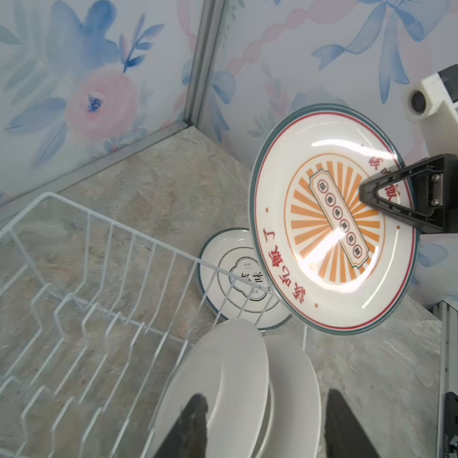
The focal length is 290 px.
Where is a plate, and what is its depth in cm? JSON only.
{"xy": [337, 252], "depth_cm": 24.5}
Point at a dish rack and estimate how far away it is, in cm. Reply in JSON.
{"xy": [14, 381], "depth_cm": 30.4}
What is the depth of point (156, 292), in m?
0.417
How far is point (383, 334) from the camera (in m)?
0.540
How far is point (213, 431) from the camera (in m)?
0.231
